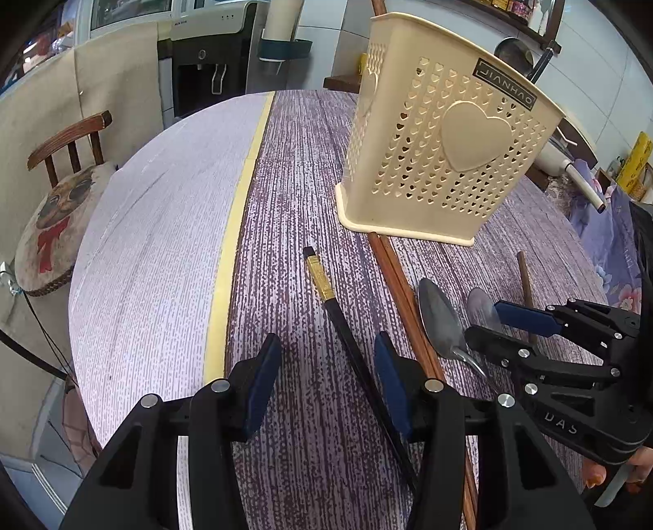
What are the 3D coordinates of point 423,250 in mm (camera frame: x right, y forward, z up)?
(78, 191, 12)

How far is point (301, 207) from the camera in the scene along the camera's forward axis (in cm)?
19.5

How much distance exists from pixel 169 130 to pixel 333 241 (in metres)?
0.292

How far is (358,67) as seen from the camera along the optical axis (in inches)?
30.88

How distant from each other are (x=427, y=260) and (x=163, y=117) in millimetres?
963

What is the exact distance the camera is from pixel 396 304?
0.153m

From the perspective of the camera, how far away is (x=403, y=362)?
0.091m

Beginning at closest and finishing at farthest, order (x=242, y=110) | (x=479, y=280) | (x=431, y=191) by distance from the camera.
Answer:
(x=431, y=191), (x=479, y=280), (x=242, y=110)

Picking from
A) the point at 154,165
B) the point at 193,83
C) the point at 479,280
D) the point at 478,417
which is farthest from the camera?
the point at 193,83

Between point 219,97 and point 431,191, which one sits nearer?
point 431,191

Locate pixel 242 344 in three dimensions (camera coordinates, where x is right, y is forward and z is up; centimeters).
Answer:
(-4.4, 12.2, -4.2)

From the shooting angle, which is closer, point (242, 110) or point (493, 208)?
point (493, 208)

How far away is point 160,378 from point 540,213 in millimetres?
534

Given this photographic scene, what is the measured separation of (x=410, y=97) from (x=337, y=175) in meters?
0.132

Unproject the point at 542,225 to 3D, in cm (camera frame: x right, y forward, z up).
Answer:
(34.9, 29.3, 6.8)

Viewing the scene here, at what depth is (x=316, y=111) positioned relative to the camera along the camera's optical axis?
351 mm

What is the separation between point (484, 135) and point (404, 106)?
0.057 m

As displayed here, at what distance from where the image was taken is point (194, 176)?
0.663 feet

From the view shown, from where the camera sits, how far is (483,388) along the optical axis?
12.5cm

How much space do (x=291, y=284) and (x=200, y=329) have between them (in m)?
0.061

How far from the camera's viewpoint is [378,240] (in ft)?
0.588

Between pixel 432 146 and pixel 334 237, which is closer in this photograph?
pixel 432 146

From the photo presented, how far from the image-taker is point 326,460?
92 mm
